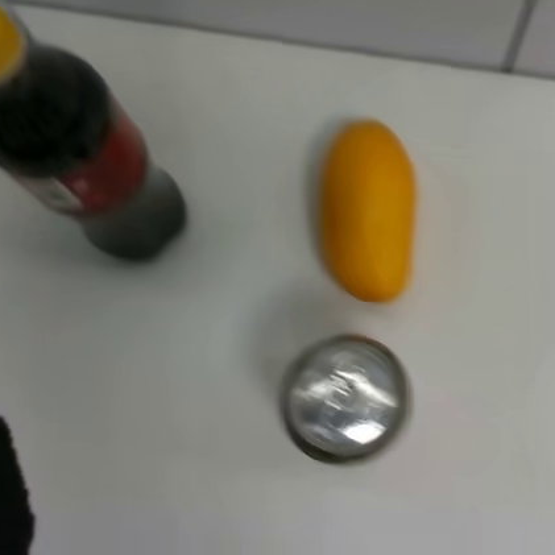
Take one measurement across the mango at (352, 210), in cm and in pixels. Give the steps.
Actual span ~ 6.2 cm
Opposite edges: (318, 210), (415, 210)
Span in pixels = 415 - 318 = 97 px
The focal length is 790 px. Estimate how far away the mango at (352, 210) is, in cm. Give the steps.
Depth = focal length * actual span / span in pixels = 790 * 6.2 / 97 = 50.5 cm
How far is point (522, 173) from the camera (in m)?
0.529
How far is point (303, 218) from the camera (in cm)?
51.9
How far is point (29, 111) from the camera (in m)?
0.349
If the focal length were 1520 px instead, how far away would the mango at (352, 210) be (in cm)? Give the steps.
Depth = focal length * actual span / span in pixels = 1520 * 6.2 / 97 = 97.2 cm
